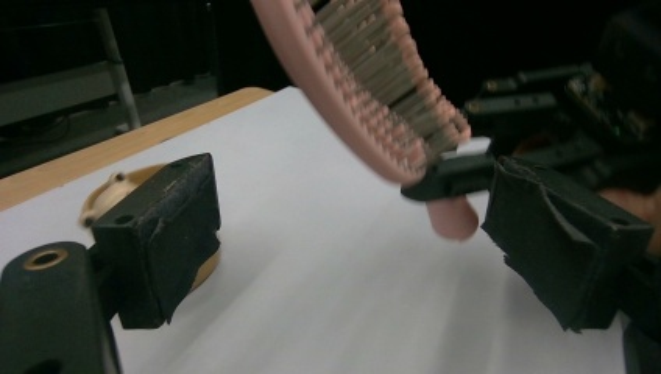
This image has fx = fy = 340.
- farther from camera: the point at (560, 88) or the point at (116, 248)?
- The more distant is the point at (560, 88).
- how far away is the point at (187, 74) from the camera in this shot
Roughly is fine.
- That's 232 centimeters.
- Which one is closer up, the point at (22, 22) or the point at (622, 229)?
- The closer one is the point at (622, 229).
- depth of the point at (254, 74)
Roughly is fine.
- 143 centimeters from the camera.
